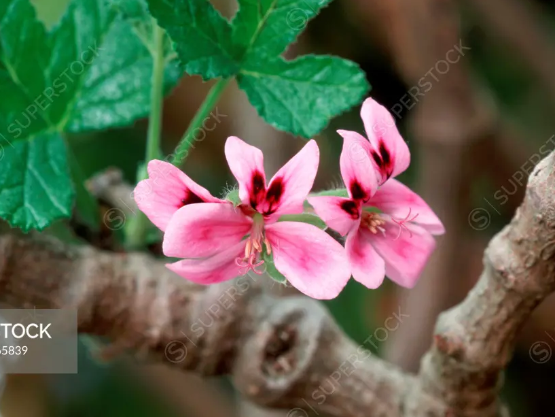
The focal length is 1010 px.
lens-to-pink flower at (258, 229) distance: 15.8 cm
lens-to-pink petal at (168, 192) distance: 15.3 cm
lens-to-flower center at (255, 247) distance: 15.7 cm
lens-to-flower stem at (150, 135) distance: 20.1 cm
lens-to-surface at (16, 309) distance: 21.1 cm
lens-to-surface at (303, 0) distance: 17.7 cm
the surface at (255, 301) distance from lens: 22.1 cm
depth at the surface at (109, 275): 21.2 cm
